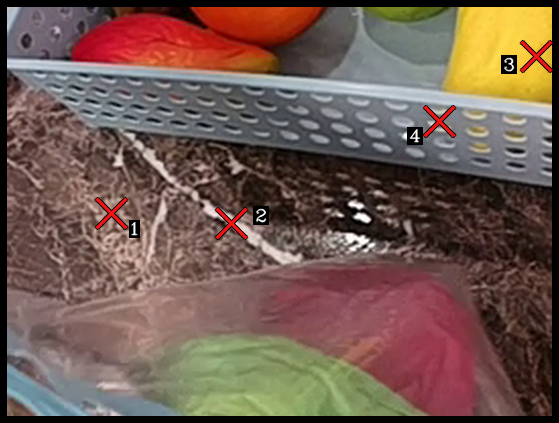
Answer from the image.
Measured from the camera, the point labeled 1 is 36.5cm away.
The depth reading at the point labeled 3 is 26.1cm.
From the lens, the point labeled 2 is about 33.9cm away.
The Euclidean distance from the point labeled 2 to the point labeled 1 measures 7.1cm.
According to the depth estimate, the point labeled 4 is 26.0cm from the camera.
